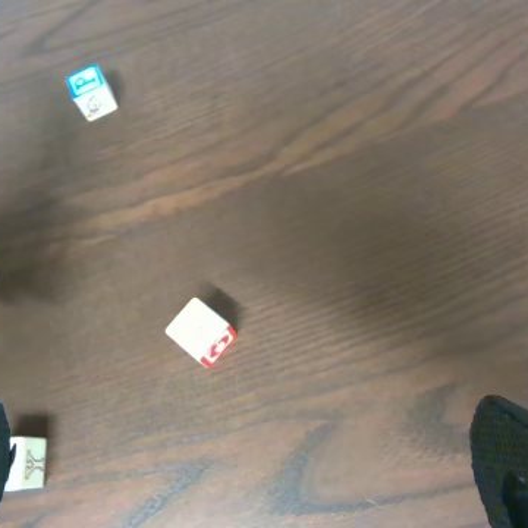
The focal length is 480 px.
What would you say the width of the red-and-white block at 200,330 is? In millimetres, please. 38
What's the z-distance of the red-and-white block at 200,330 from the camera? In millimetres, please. 300
